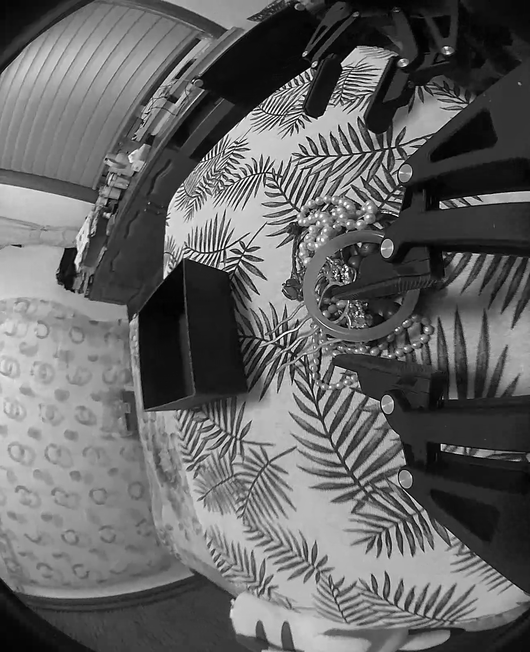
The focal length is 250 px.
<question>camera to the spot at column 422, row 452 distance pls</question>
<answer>The spot at column 422, row 452 sits about 6 cm away.</answer>
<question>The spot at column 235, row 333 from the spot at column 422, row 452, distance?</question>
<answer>It's about 20 cm.</answer>
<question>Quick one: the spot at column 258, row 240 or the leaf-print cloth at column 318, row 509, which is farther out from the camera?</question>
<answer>My answer is the spot at column 258, row 240.</answer>
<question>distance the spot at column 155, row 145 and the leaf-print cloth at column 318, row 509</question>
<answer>Straight line: 157 cm.</answer>
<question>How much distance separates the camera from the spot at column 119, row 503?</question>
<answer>Around 123 cm.</answer>
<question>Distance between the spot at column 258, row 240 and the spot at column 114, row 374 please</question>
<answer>Roughly 202 cm.</answer>
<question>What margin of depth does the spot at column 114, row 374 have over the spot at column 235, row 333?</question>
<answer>It's 147 cm farther away.</answer>
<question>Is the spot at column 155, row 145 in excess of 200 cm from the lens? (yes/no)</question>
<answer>No.</answer>
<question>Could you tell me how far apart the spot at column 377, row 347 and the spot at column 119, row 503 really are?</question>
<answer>About 210 cm, straight-line.</answer>
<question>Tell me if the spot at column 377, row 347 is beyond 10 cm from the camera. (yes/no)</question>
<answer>Yes.</answer>
